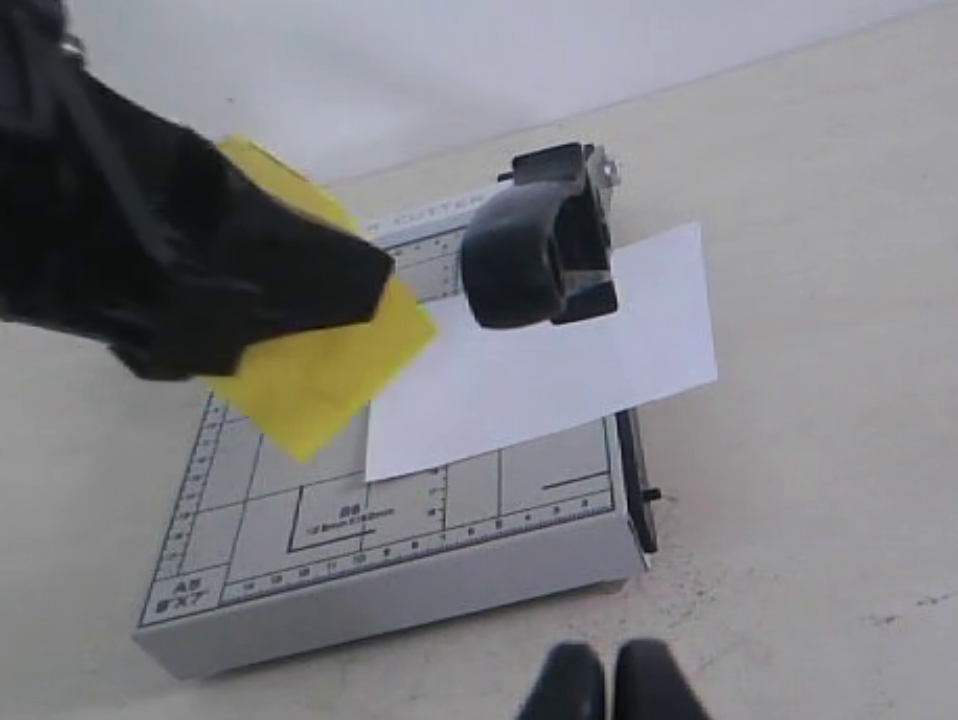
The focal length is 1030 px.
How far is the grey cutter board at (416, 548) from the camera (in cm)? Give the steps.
Real size ≈ 17.9 cm
Opposite edges: (167, 535), (645, 560)
Apparent size = sqrt((645 - 167)^2 + (560 - 535)^2) = 479 px
Depth = focal length * real size / apparent size = 1030 * 17.9 / 479 = 38.5 cm
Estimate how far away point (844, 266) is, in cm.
44.7
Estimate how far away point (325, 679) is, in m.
0.366
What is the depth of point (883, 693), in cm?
30.5
